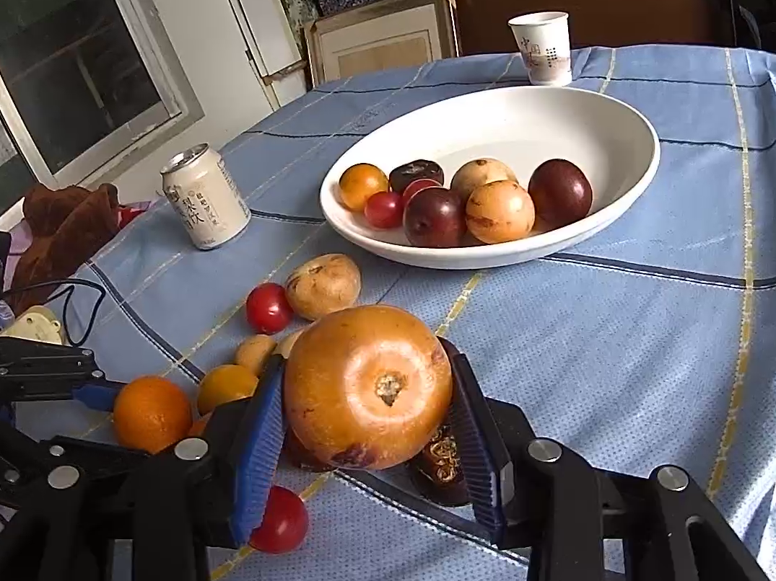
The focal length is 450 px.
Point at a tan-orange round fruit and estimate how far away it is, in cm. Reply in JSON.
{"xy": [369, 372], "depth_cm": 10.2}
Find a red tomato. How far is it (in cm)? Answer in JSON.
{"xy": [281, 531], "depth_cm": 14.6}
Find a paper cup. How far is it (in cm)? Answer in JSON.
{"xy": [541, 33], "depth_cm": 42.7}
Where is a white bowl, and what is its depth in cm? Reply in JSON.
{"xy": [521, 127], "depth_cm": 38.2}
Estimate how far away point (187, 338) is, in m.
0.309
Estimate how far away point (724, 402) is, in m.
0.136
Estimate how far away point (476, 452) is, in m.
0.085
